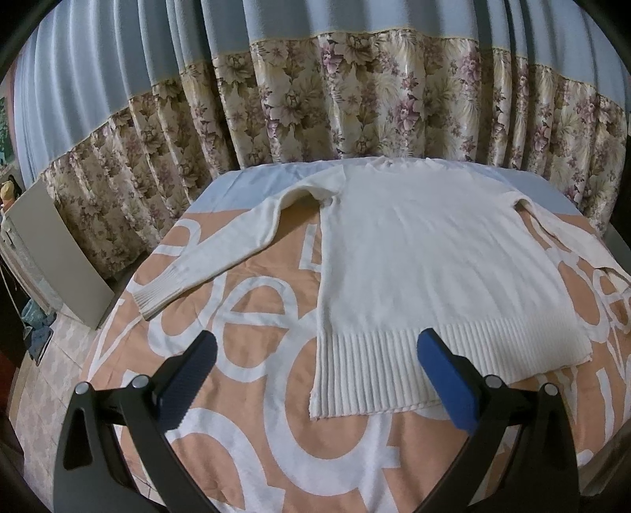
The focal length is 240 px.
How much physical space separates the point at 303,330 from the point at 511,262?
0.316 metres

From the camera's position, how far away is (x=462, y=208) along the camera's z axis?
388mm

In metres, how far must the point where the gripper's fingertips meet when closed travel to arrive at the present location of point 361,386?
0.117

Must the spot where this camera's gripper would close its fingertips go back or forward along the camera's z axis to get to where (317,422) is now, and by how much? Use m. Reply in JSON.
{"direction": "forward", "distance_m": 0.052}

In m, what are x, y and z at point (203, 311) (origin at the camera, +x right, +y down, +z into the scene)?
(-0.151, 0.070, 0.297)

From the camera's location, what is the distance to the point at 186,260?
0.380 meters

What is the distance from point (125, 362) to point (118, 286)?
1.492 m

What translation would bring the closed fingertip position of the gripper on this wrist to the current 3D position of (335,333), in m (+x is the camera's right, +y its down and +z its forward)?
(0.021, 0.044, 0.118)

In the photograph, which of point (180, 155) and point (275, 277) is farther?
point (180, 155)

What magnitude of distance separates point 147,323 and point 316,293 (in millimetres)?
253

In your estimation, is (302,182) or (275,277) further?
(302,182)

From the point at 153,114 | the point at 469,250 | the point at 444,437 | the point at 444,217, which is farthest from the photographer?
the point at 153,114

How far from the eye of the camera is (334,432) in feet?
0.570

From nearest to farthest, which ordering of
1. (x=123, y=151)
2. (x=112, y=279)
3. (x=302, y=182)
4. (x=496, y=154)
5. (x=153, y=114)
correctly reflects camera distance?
1. (x=302, y=182)
2. (x=496, y=154)
3. (x=153, y=114)
4. (x=123, y=151)
5. (x=112, y=279)

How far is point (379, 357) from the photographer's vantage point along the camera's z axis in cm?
22.1

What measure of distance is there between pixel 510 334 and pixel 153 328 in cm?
45.8

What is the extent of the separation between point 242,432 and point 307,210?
373mm

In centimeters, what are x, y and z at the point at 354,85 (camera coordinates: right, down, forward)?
(12.7, -57.0, 63.8)

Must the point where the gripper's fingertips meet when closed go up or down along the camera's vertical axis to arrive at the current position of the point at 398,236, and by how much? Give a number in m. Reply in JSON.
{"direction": "up", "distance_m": 0.070}

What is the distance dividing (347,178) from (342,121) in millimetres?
338

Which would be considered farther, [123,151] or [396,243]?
[123,151]

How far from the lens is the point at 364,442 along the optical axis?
16.2cm

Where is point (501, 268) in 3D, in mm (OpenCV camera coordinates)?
(265, 13, 271)

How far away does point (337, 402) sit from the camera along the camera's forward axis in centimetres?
19.3

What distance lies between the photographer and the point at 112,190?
3.309ft

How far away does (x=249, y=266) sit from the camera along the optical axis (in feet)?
1.161

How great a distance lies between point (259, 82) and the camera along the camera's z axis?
60.5cm
